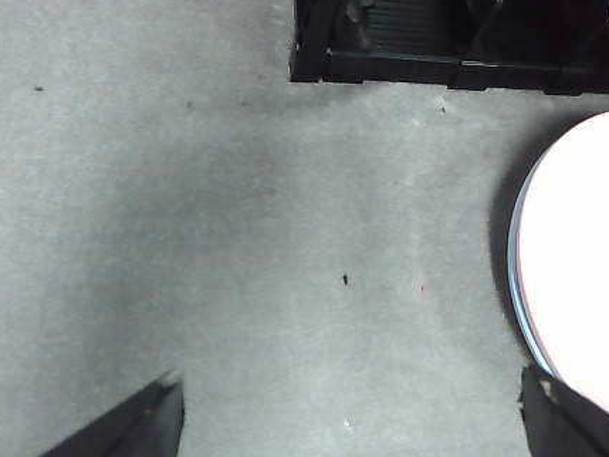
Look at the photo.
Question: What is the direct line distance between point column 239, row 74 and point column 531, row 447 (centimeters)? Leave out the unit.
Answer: 28.7

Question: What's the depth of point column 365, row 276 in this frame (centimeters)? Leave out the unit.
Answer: 33.9

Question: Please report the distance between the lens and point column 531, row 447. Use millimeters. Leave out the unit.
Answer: 111

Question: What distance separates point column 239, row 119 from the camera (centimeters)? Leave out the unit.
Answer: 35.1

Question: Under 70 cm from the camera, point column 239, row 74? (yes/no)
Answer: Yes.

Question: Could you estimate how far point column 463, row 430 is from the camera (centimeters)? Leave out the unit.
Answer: 32.4

